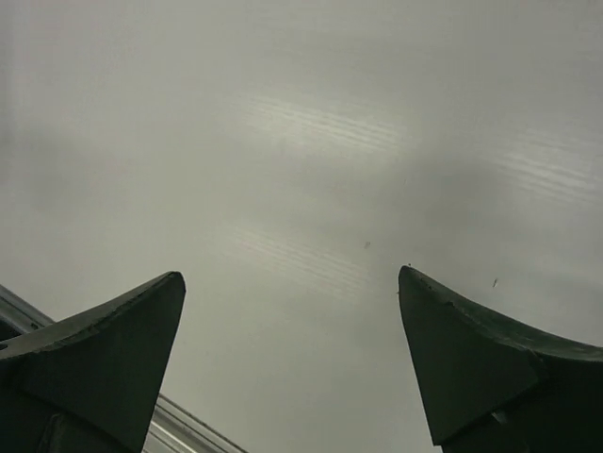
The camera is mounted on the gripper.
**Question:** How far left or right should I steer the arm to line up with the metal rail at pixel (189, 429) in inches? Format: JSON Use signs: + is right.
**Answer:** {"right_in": -5}

